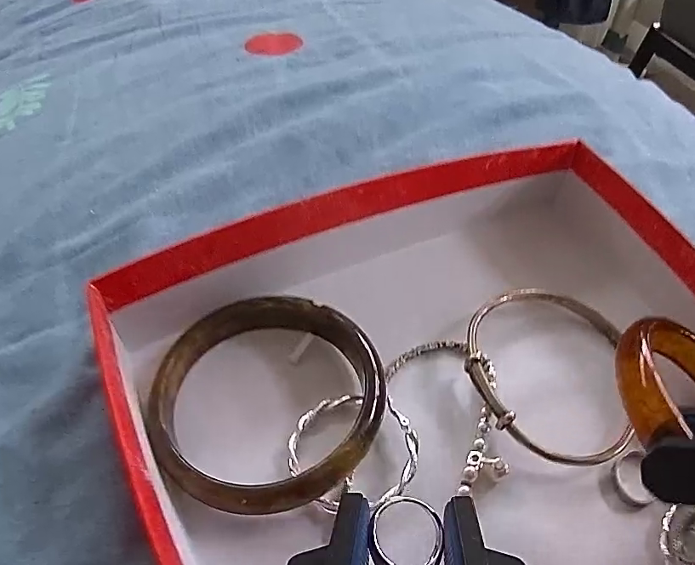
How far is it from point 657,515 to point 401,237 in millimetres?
139

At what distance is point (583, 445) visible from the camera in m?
0.155

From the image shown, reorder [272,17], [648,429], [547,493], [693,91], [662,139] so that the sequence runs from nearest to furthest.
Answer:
[648,429]
[547,493]
[662,139]
[272,17]
[693,91]

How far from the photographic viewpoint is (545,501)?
14.2cm

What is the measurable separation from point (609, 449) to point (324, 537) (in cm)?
9.7

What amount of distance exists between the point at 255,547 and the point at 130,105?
278 mm

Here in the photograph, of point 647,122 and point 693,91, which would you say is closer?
point 647,122

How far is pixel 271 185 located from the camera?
9.36 inches

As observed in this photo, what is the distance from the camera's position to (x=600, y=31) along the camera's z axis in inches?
58.48

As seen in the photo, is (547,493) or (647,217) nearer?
(547,493)

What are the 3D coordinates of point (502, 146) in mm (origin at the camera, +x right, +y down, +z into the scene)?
(80, -74, 264)

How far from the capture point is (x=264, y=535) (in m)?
0.135

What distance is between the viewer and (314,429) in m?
0.158

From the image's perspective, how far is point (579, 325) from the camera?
0.613ft

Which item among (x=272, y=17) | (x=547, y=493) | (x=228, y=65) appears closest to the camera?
(x=547, y=493)

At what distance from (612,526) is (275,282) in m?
0.142

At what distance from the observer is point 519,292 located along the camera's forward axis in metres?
0.191

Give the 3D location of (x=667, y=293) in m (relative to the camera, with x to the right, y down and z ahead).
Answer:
(0.129, 0.000, 0.185)

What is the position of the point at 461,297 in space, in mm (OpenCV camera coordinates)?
(43, 5, 194)

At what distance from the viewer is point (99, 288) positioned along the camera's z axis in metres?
0.152

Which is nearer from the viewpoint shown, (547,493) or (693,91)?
(547,493)

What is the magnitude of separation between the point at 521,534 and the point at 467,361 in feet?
0.193

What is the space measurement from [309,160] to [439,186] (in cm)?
8.0
